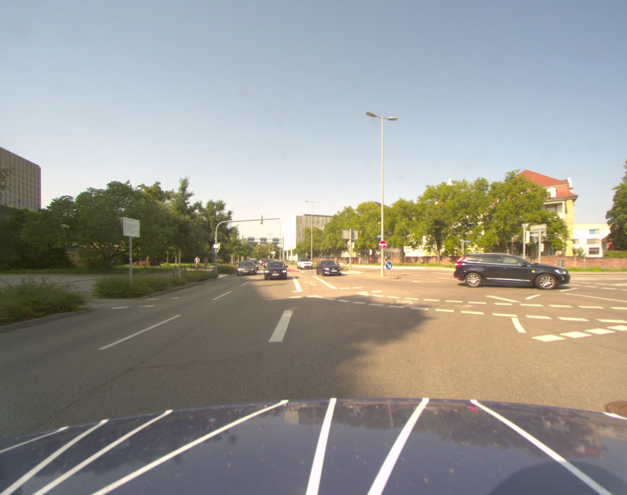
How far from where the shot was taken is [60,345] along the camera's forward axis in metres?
5.88

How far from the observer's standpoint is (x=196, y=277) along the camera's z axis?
62.1 feet

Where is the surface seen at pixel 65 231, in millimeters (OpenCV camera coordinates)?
(-18035, -1091, 21683)

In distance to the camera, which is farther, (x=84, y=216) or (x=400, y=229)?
(x=400, y=229)

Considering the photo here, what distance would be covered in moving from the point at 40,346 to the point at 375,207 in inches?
3026

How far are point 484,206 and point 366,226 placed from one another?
3279 centimetres

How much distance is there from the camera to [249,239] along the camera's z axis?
244 feet

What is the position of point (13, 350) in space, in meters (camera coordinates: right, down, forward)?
(-5.79, 2.02, 5.68)

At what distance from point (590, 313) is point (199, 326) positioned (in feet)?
34.6

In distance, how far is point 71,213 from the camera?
888 inches

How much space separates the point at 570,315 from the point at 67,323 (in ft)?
45.0

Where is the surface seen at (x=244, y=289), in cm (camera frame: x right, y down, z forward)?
(-387, 242, 1604)

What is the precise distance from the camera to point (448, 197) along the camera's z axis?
55.3 meters

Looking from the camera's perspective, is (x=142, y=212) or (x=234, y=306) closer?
(x=234, y=306)

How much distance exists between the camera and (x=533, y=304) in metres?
8.47

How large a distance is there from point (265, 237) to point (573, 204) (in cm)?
7197

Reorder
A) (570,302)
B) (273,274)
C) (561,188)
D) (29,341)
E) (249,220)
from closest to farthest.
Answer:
1. (29,341)
2. (570,302)
3. (273,274)
4. (249,220)
5. (561,188)

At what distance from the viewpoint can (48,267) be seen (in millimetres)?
28546

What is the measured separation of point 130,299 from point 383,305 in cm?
1026

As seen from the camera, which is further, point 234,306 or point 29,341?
point 234,306

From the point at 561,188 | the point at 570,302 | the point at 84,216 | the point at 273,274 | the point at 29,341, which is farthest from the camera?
the point at 561,188

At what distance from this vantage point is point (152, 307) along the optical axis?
1041cm

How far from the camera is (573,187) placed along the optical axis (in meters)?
57.0
